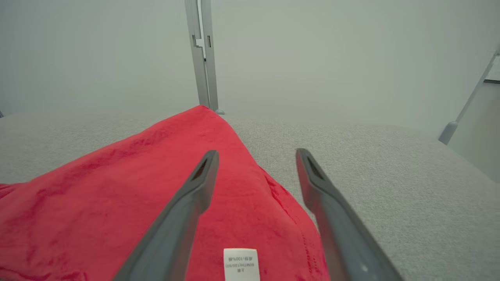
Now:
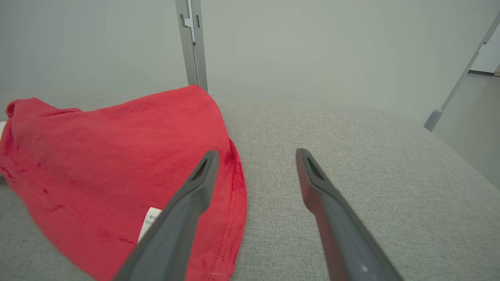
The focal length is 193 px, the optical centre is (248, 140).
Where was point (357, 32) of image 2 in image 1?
[367, 48]
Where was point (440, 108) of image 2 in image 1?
[454, 121]
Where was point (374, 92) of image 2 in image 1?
[386, 106]
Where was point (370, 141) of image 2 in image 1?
[392, 163]
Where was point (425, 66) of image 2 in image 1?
[438, 79]
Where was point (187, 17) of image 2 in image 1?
[199, 37]
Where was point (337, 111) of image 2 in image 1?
[354, 129]
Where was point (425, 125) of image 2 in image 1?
[439, 139]
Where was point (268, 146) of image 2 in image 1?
[288, 170]
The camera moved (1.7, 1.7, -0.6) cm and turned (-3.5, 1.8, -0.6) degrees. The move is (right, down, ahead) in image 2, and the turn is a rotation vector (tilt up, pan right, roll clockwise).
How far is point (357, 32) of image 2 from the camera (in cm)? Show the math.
In image 1: (367, 48)
Lens distortion: small
Without the rotation = (367, 48) rotated by (3.5, -1.8, 0.6) degrees = (363, 36)
Parallax in x = 363 − 357 = 6 px, too small to triangulate
Estimated depth ≈ 61.5 cm
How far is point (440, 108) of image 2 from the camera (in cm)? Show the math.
In image 1: (454, 121)
Lens distortion: too large to triangulate
Estimated depth ≈ 75.7 cm
